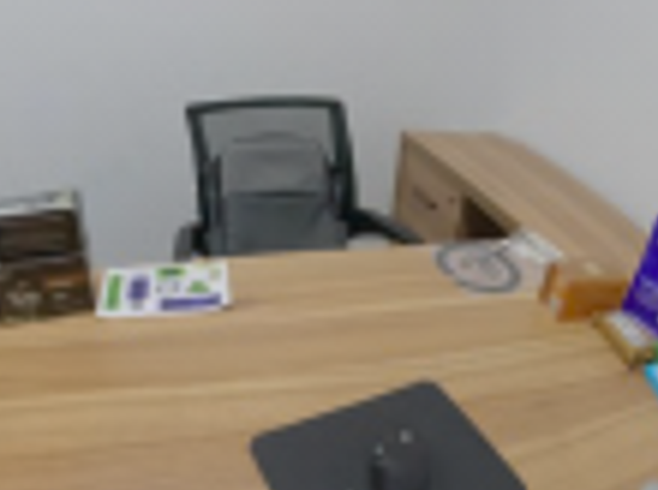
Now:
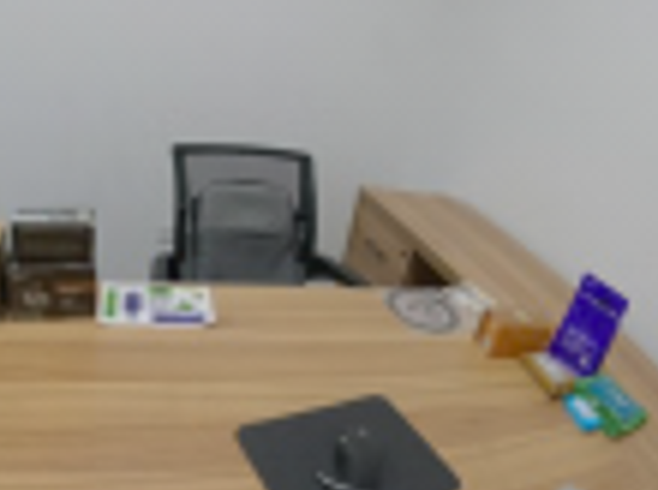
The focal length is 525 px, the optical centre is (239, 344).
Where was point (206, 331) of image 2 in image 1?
[221, 316]
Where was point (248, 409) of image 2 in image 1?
[267, 410]
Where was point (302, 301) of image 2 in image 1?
[335, 269]
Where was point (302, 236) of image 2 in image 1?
[339, 190]
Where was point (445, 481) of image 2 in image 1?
[509, 489]
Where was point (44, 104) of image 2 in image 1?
[53, 82]
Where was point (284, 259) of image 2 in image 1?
[320, 219]
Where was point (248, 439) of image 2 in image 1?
[263, 452]
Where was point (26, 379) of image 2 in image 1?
[14, 393]
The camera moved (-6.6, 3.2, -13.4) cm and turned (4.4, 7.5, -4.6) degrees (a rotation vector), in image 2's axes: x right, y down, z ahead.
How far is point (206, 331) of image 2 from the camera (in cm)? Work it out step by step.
In image 1: (221, 316)
Lens distortion: small
Without the rotation = (221, 316) rotated by (-4.4, -7.5, 4.6) degrees = (152, 352)
Shift in x = 152 − 206 = -54 px
Pixels from centre = 152 − 239 = -87 px
Depth = (focal length × move right − pixels from centre × move ahead) / shift = (525 × (-6.6) − (-87) × (-13.4)) / (-54) = (-3465 − 1165.8) / (-54) = -4630.8 / (-54) = 85.8 cm
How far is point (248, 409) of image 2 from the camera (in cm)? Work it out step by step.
In image 1: (267, 410)
Lens distortion: small
Without the rotation = (267, 410) rotated by (-4.4, -7.5, 4.6) degrees = (191, 451)
Shift in x = 191 − 248 = -57 px
Pixels from centre = 191 − 239 = -48 px
Depth = (focal length × move right − pixels from centre × move ahead) / shift = (525 × (-6.6) − (-48) × (-13.4)) / (-57) = (-3465 − 643.2) / (-57) = -4108.2 / (-57) = 72.1 cm
